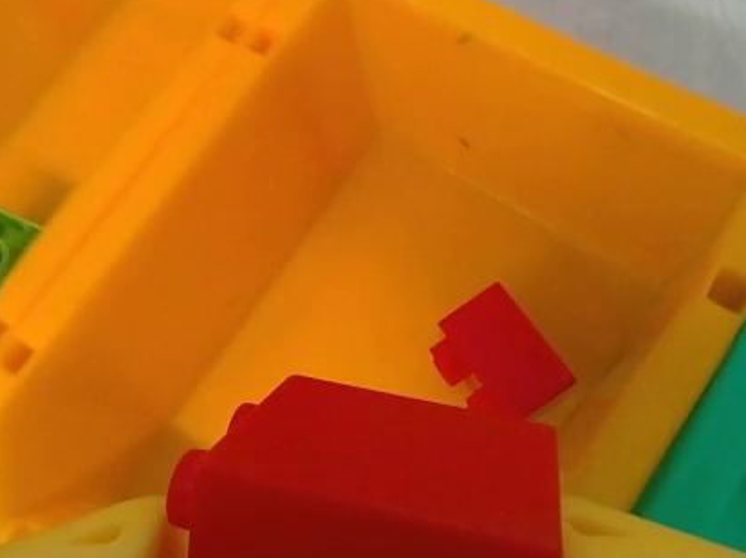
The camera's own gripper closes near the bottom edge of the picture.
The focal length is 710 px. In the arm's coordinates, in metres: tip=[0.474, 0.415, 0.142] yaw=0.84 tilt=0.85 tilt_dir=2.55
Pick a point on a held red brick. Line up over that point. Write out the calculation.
Held red brick: pixel (369, 542)
Spot straight below the gripper: (344, 531)
Offset right in the picture: about 0.006 m
Offset up in the picture: about -0.002 m
Picture right, in the arm's axes = (cos(yaw), sin(yaw)) = (cos(0.84), sin(0.84)) = (0.667, 0.745)
Picture up, in the arm's axes = (-sin(yaw), cos(yaw)) = (-0.745, 0.667)
Move = offset right * picture right + offset up * picture up = 0.006 * (0.667, 0.745) + (-0.002) * (-0.745, 0.667) = (0.005, 0.003) m
New position = tip + move = (0.474, 0.415) + (0.005, 0.003) = (0.479, 0.418) m
Length of the move = sqrt(0.005^2 + 0.003^2) = 0.006 m
Lined up before the move (within 0.02 m)? 0.006 < 0.02, so yes
